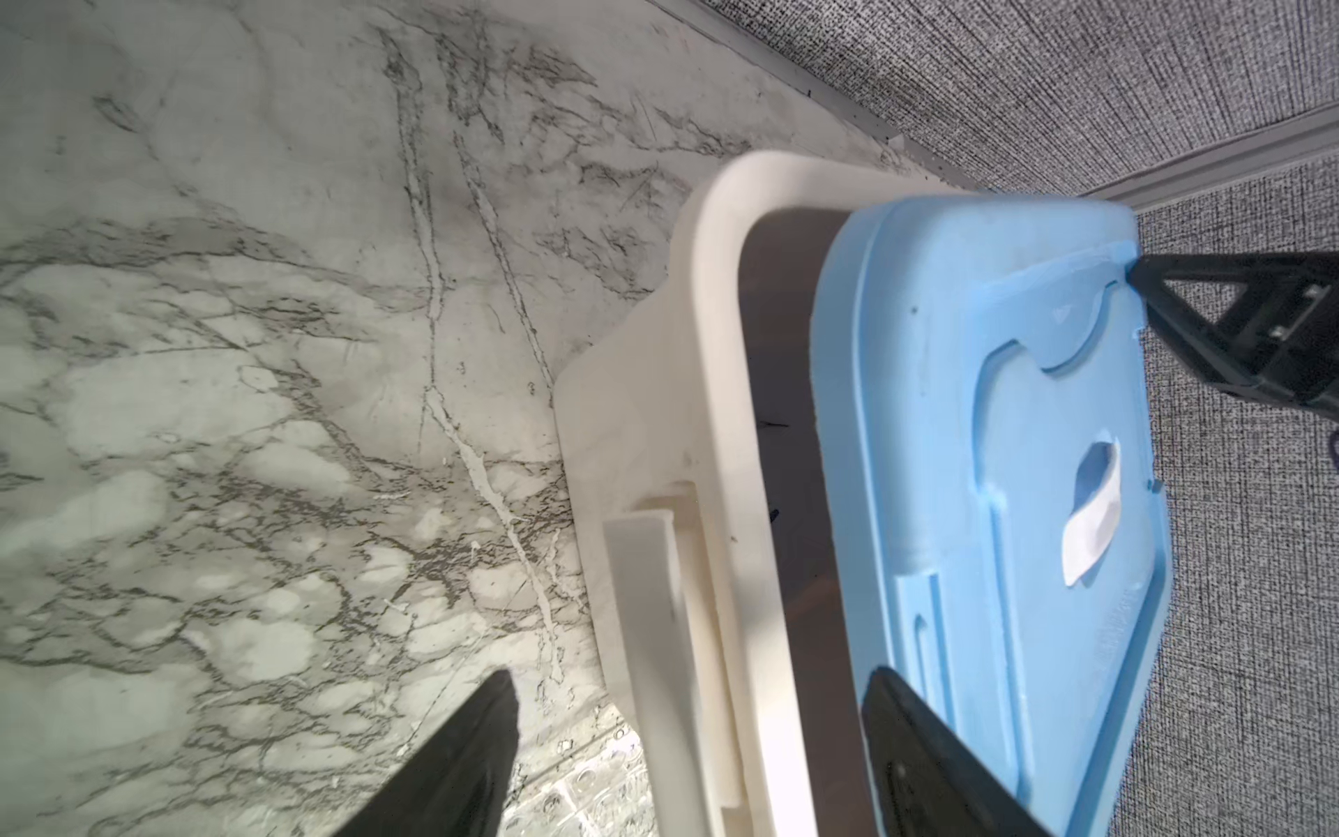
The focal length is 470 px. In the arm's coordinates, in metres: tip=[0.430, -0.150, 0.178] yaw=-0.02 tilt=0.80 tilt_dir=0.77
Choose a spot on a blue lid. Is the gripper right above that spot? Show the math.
Blue lid: at (978, 358)
Where the gripper would land: (641, 671)
Gap right in the image ~ 0.078 m
Gap up in the image ~ 0.071 m
Image right, in the arm's axes = (cos(yaw), sin(yaw)) = (cos(-0.02), sin(-0.02)) = (1.000, -0.020)
Image up, in the arm's axes = (-sin(yaw), cos(yaw)) = (0.020, 1.000)
Move = gap right * image right + gap up * image up = 0.078 * (1.000, -0.020) + 0.071 * (0.020, 1.000) = (0.079, 0.069) m
Target = tip + move = (0.430, -0.150) + (0.079, 0.069) = (0.509, -0.081) m
Length of the move = sqrt(0.079**2 + 0.069**2) = 0.105 m
Lined up (within 0.02 m)? 0.105 >= 0.02, so no
